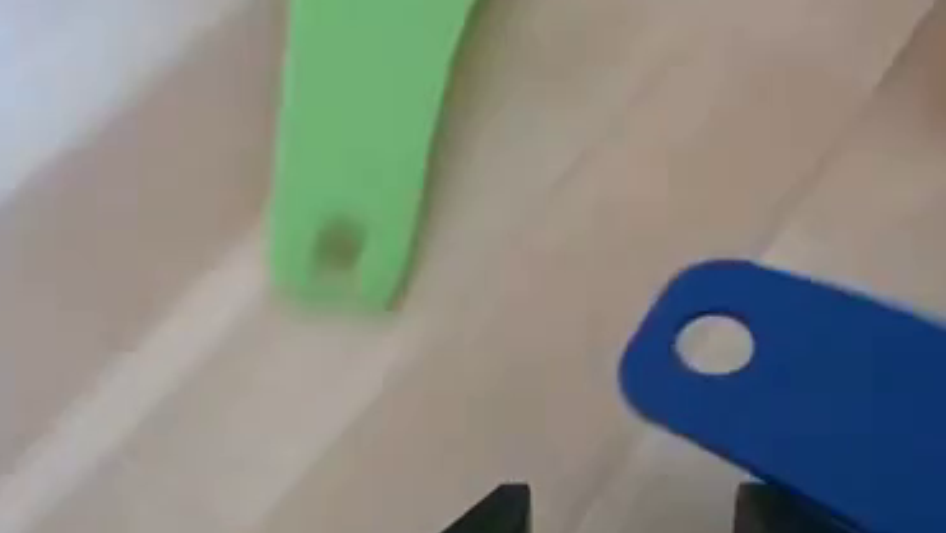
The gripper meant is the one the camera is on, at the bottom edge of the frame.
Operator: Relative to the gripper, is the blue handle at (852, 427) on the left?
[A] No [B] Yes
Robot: A
